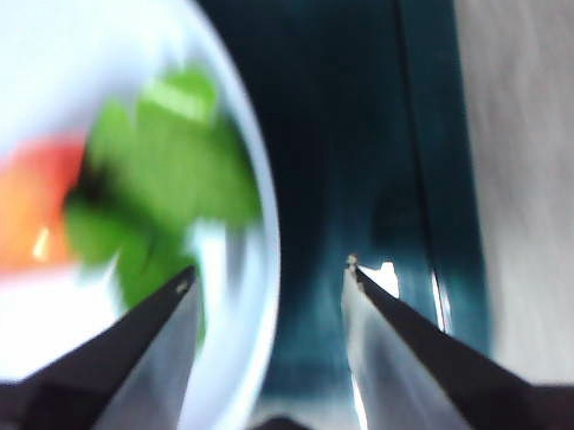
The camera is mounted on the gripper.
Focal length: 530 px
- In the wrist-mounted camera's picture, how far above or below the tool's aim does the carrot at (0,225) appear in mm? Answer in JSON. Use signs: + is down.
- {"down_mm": -6}
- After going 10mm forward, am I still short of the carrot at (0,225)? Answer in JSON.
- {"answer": true}
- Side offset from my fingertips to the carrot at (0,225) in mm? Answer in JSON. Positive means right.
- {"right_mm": -76}
